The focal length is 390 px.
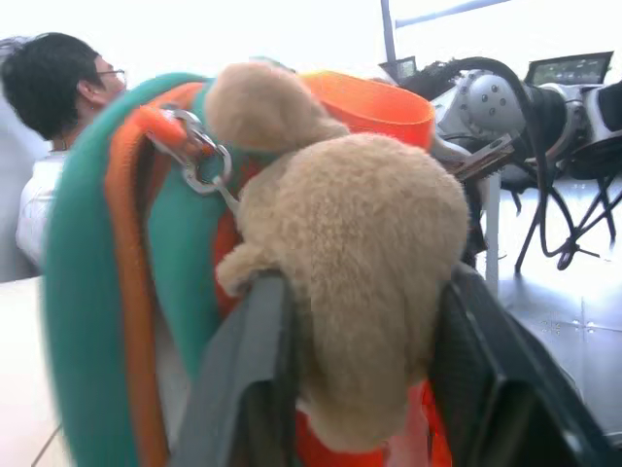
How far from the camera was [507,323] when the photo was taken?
64 mm

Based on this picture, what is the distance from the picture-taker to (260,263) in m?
0.08

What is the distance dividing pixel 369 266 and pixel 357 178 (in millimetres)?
18

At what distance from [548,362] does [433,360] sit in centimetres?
2.2

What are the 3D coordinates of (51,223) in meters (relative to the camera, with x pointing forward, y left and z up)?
(0.100, 0.069, 0.003)

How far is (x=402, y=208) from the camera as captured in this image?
2.87 inches

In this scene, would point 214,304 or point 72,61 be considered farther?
point 72,61

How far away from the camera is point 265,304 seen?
0.07 meters

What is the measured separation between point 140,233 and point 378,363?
6.9 centimetres

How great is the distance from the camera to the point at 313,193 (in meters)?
0.08

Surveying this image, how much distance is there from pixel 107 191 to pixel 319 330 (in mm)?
67

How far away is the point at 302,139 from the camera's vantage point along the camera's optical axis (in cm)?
9.2

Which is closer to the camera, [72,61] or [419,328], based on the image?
[419,328]

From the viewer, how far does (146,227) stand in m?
0.10

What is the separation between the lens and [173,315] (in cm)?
9.9

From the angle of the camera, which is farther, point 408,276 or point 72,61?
point 72,61

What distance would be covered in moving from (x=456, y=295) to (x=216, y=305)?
0.06m

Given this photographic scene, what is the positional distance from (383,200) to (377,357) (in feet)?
0.10

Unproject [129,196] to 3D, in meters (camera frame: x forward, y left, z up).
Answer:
(0.099, 0.047, 0.010)

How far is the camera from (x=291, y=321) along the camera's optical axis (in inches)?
2.77

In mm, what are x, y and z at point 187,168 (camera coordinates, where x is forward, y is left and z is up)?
(97, 32, 17)
